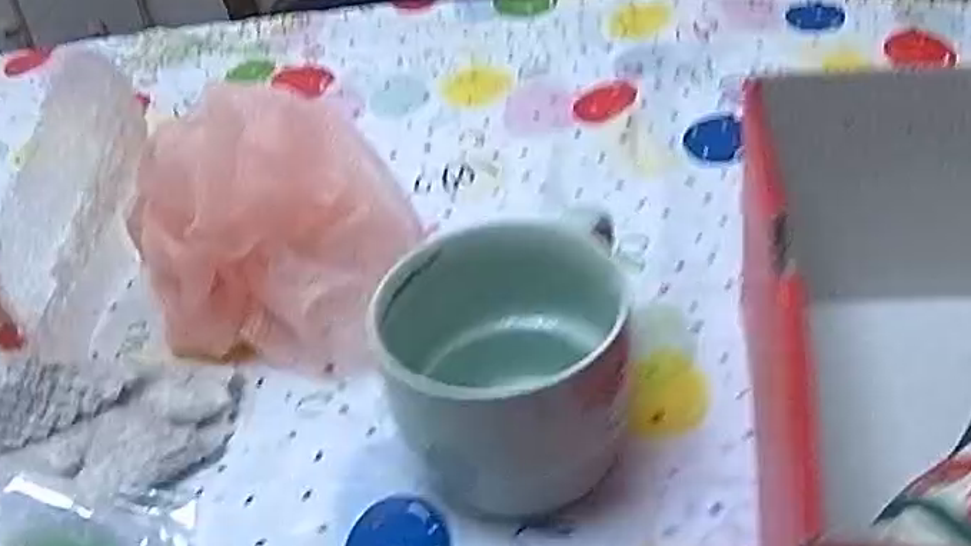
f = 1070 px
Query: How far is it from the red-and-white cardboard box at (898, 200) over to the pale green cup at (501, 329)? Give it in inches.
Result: 6.2in
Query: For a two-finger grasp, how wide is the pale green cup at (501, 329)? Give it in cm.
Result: 7.5cm
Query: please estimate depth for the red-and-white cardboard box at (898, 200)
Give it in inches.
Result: 14.3in
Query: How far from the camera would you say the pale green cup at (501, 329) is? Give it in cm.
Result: 38.0cm
